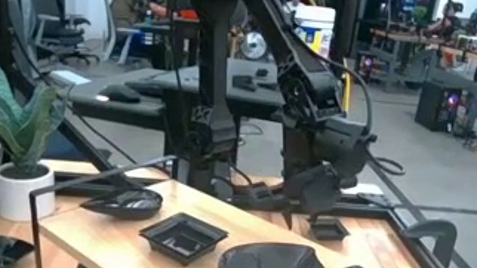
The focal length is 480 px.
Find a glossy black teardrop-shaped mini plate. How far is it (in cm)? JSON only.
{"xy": [132, 203], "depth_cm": 51.2}
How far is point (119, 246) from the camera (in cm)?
45.6
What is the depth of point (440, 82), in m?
4.66
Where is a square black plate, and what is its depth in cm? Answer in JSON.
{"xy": [181, 237], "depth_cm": 45.6}
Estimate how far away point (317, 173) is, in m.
0.72
